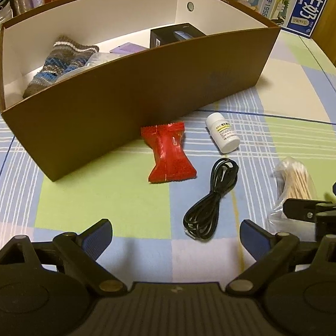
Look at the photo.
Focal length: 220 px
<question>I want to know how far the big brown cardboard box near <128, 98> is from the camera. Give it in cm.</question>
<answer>About 20.1 centimetres.</answer>
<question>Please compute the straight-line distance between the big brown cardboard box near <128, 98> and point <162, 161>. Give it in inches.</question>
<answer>About 2.9 inches.</answer>
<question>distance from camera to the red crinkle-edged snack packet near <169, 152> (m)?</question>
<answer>About 0.229 metres.</answer>
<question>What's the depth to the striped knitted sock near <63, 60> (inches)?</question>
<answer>About 11.6 inches.</answer>
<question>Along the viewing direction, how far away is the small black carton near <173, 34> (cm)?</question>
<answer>About 31.4 centimetres.</answer>
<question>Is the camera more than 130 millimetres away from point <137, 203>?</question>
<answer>Yes.</answer>
